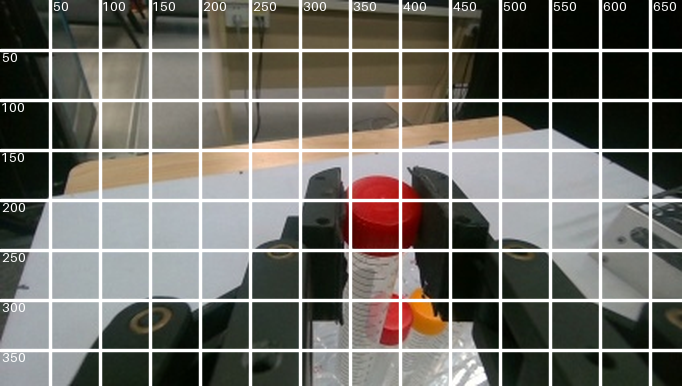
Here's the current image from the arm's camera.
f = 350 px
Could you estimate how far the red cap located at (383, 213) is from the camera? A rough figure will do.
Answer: ~10 cm
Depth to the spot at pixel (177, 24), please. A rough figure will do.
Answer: ~365 cm
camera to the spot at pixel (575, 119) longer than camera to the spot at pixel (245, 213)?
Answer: Yes
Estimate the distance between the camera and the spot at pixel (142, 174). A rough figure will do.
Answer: ~45 cm
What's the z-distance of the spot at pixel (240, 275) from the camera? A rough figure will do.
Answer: ~32 cm
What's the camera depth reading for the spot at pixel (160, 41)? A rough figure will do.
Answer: ~313 cm
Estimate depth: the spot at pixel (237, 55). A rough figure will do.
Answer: ~145 cm
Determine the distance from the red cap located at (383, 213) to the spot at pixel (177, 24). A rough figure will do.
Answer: ~433 cm
